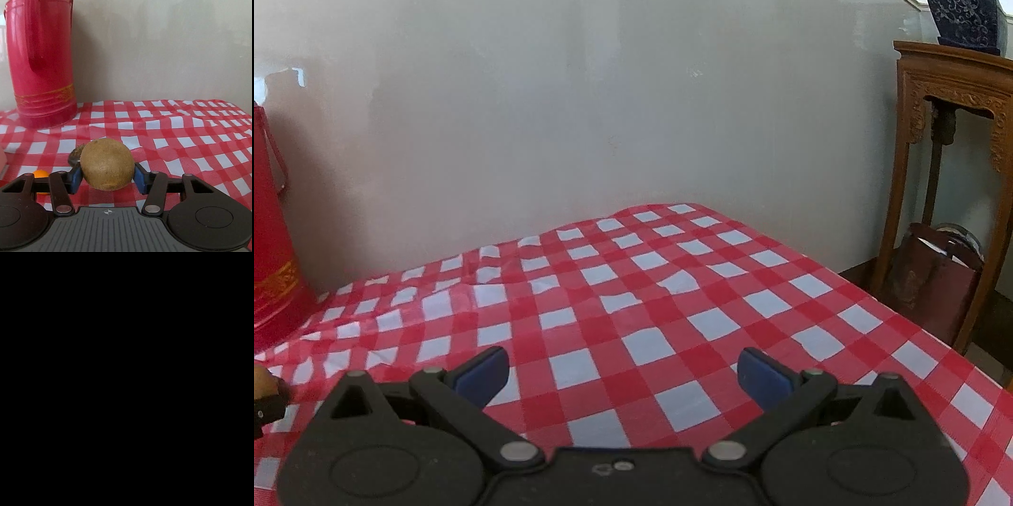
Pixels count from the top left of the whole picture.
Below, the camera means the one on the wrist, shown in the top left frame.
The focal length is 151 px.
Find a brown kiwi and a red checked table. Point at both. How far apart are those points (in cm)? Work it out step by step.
Brown kiwi: pixel (107, 164), depth: about 11.5 cm
Red checked table: pixel (179, 139), depth: about 26.7 cm
Offset in the image plane: about 13.6 cm
Depth offset = 26.7 - 11.5 = 15.2 cm
Distance = sqrt(offset in the image plane^2 + depth offset^2) = sqrt(13.6^2 + 15.2^2) = 20.4 cm
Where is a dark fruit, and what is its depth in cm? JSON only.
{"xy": [76, 157], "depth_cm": 20.1}
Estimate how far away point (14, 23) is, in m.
0.184
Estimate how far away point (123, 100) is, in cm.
44.2
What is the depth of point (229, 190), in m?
0.153
